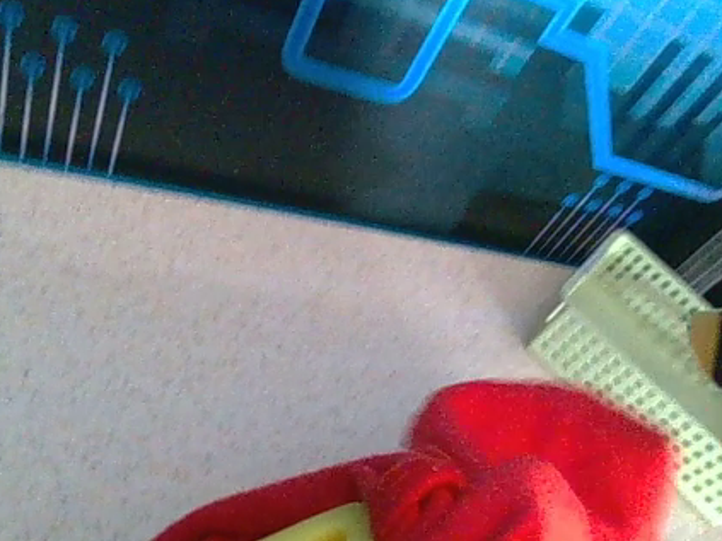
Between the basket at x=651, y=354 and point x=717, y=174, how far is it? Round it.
9 inches
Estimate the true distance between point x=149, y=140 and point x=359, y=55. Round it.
8 inches
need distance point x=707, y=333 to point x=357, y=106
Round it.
16 inches
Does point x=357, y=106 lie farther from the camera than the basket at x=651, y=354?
No
